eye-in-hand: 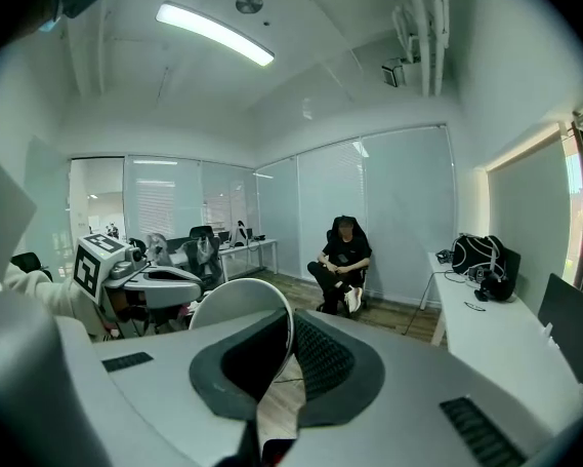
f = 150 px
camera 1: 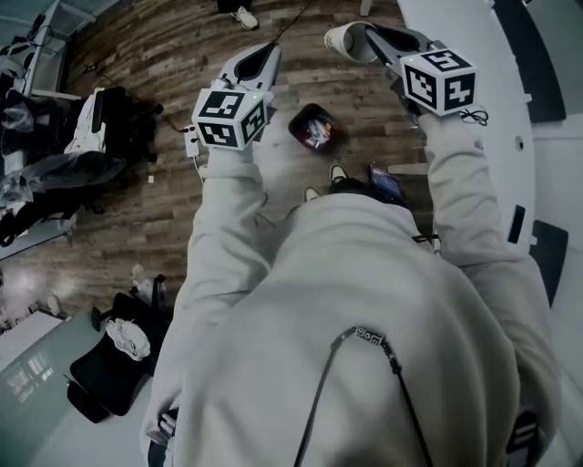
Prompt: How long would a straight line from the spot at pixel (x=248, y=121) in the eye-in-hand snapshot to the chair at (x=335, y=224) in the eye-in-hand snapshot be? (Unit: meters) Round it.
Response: 2.9 m

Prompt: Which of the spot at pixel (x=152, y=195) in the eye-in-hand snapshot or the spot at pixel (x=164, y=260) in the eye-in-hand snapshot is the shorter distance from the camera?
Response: the spot at pixel (x=164, y=260) in the eye-in-hand snapshot

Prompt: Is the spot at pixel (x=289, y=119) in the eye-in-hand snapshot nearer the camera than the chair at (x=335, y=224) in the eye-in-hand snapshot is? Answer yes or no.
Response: no

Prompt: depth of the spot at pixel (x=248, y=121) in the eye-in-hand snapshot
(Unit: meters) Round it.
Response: 2.9 m

